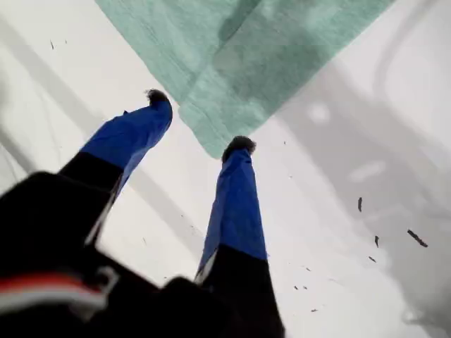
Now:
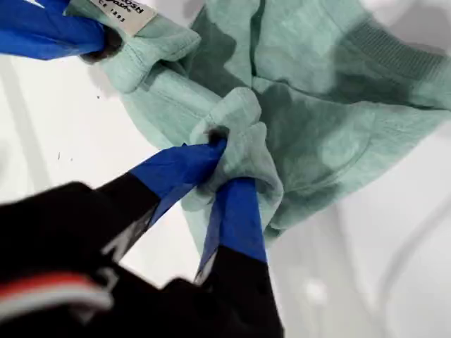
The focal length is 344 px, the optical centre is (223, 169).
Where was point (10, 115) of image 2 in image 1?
out of view
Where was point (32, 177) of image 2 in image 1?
[32, 84]
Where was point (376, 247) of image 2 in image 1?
out of view
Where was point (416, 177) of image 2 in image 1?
out of view
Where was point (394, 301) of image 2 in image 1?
out of view
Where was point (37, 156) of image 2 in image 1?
[26, 59]
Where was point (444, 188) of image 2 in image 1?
out of view
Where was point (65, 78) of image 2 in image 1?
out of view
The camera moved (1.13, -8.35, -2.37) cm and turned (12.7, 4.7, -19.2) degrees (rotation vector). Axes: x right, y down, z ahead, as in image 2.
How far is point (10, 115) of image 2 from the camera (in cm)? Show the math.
Match in image 1: out of view, so can't triangulate
Estimated depth ~ 39.8 cm
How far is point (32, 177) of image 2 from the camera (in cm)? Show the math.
Match in image 1: (32, 84)
Lens distortion: small
Without the rotation = (32, 84) rotated by (-12.7, -4.7, 19.2) degrees = (31, 97)
Shift in y = 97 - 177 = -80 px
Pixels from centre = 97 - 169 = -72 px
Depth = (focal length * move down - pixels from centre * move ahead) / shift = (344 * (-8.35) - (-72) * (-2.37)) / (-80) = (-2872.4 - 170.64) / (-80) = -3043.04 / (-80) = 38.0 cm
